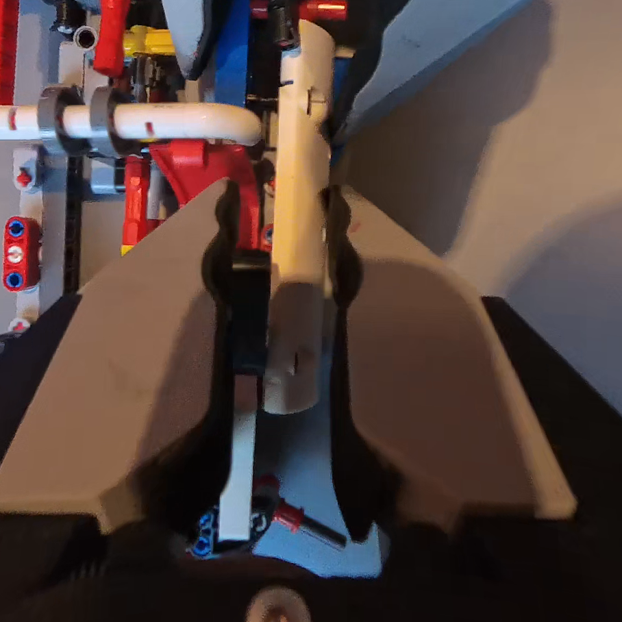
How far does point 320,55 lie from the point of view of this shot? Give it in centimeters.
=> Approximately 13.1 centimeters
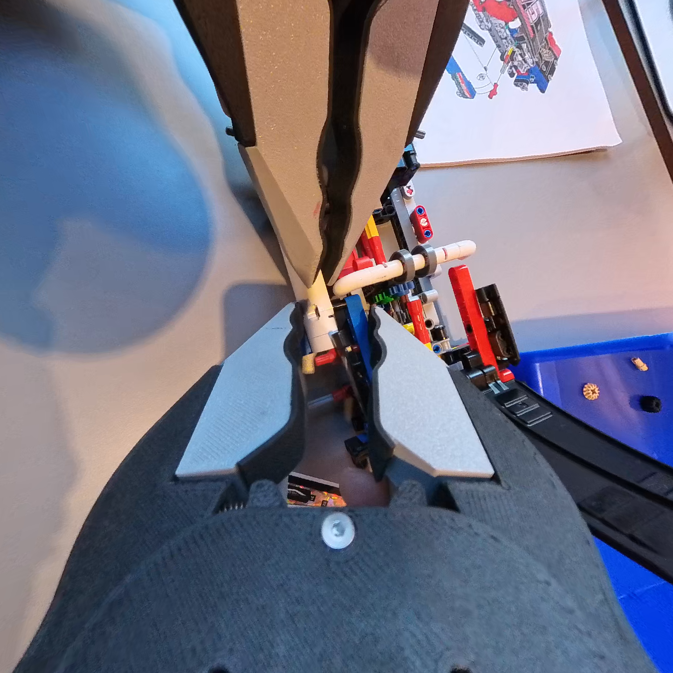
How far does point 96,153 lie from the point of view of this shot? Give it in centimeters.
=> Approximately 17.0 centimeters
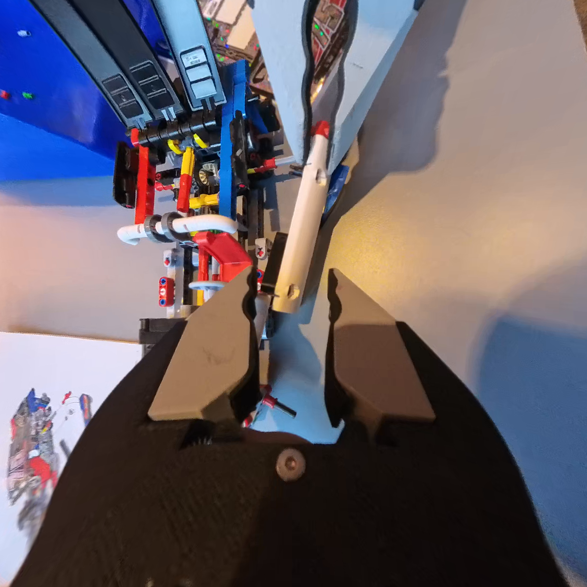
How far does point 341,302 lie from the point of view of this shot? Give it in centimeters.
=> Approximately 10.3 centimeters
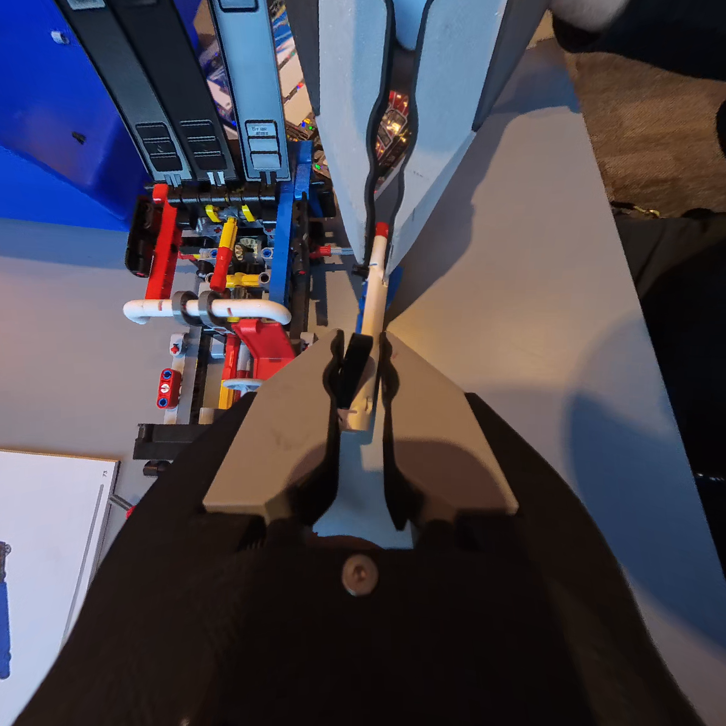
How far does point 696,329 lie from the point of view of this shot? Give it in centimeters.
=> Approximately 17.4 centimeters
